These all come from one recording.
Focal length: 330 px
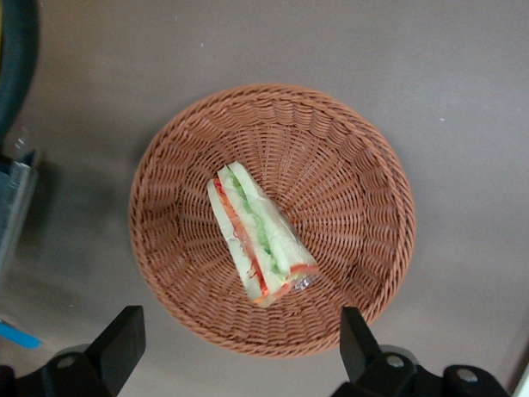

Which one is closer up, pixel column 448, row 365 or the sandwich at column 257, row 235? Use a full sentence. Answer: The nearer to the camera, of pixel column 448, row 365 and the sandwich at column 257, row 235, is the sandwich at column 257, row 235.
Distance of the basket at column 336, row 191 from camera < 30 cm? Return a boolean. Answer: false
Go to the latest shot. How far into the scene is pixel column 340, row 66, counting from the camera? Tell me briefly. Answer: The depth at pixel column 340, row 66 is 34.8 cm.
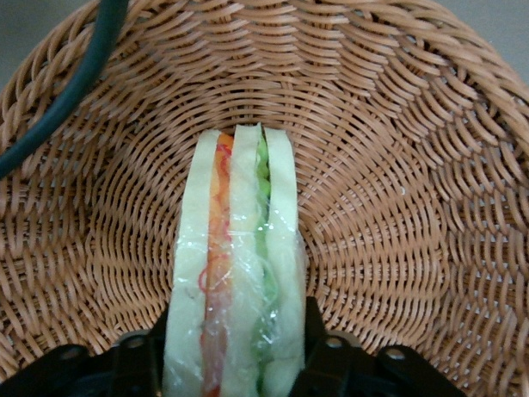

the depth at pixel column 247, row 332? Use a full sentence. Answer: Pixel column 247, row 332 has a depth from the camera of 11.4 cm.
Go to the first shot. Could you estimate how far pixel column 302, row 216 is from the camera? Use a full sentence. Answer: Judging by eye, pixel column 302, row 216 is 36.8 cm from the camera.
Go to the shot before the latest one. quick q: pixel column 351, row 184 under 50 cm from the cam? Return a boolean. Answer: true
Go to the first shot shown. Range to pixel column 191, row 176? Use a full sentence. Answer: Along the camera's viewing axis, pixel column 191, row 176 is 37.9 cm out.
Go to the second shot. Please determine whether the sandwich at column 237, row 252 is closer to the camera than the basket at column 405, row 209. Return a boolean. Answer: true
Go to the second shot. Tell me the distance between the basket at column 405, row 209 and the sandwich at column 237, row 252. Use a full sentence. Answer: Going straight from the basket at column 405, row 209 to the sandwich at column 237, row 252 covers 10.3 cm.
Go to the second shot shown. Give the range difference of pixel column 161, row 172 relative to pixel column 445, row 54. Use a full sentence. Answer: Compared with pixel column 445, row 54, pixel column 161, row 172 is farther from the lens by 6.1 cm.
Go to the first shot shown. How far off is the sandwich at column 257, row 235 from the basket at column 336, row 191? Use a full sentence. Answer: The 3D distance between the basket at column 336, row 191 and the sandwich at column 257, row 235 comes to 11.3 cm.
